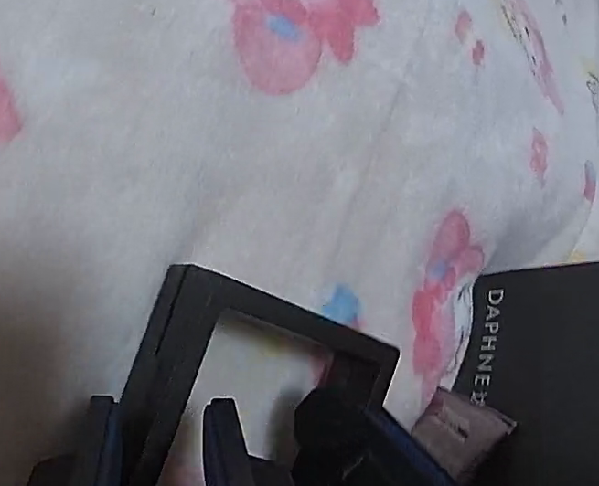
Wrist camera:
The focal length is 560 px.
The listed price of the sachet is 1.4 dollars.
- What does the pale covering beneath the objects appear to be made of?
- Soft fabric
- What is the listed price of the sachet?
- The listed price of the sachet is 1.4 dollars.
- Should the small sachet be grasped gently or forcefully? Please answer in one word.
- Gently
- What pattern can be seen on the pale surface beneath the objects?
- The surface bears a pattern of pink floral shapes with touches of blue.
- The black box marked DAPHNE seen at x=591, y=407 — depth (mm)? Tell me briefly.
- Somewhere near 205 millimetres.
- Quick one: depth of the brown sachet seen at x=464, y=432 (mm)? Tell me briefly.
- About 210 millimetres.
